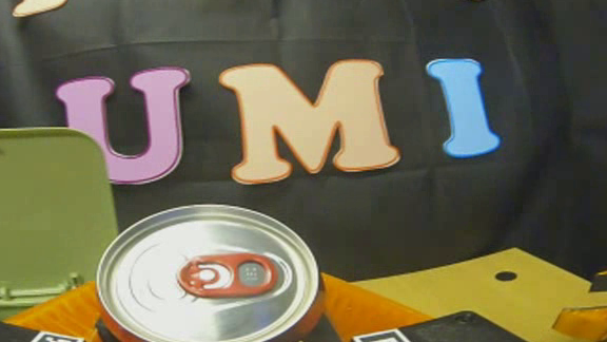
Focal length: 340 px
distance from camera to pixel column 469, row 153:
0.725 metres.
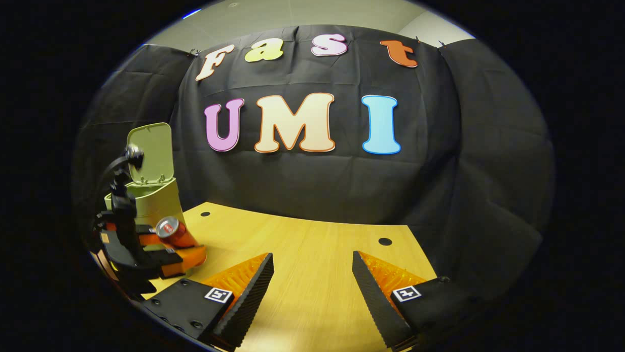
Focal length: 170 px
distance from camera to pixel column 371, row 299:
0.075 metres.
